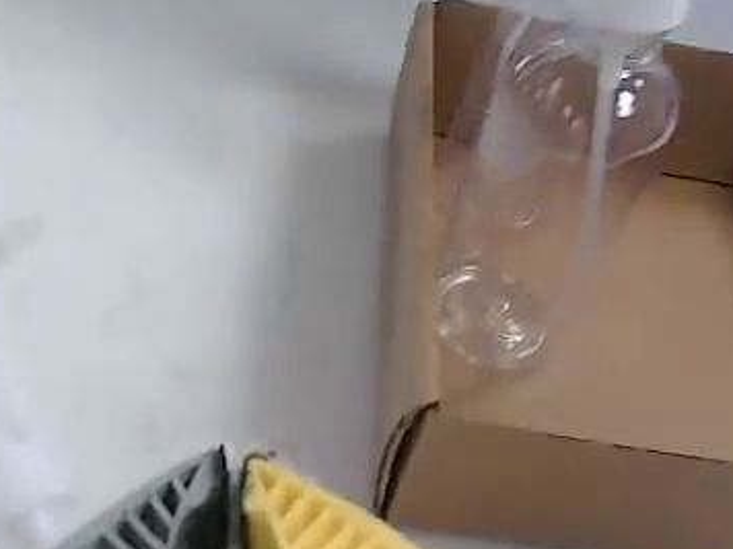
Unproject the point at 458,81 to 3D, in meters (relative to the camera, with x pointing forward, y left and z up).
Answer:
(0.316, -0.031, 0.065)

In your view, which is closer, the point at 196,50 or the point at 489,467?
the point at 489,467

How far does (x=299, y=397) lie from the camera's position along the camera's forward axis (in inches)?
9.81

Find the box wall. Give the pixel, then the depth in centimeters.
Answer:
(631, 494), 21.2 centimeters

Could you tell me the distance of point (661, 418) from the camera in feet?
0.868

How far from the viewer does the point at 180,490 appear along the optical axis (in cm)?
11.2

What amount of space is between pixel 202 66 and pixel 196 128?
3.5cm

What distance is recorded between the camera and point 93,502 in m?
0.220

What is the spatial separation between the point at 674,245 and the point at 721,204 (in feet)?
0.104

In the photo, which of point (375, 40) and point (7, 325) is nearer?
point (7, 325)

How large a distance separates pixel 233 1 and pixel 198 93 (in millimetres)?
62

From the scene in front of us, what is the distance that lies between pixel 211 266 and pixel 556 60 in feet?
0.383

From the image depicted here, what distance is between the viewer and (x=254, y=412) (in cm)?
24.4

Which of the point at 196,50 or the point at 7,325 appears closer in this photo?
the point at 7,325

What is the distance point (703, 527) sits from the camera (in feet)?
0.722

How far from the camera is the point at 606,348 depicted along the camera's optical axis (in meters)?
0.278

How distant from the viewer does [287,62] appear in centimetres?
34.6

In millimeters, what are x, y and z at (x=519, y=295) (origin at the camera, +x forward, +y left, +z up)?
(283, -46, -6)
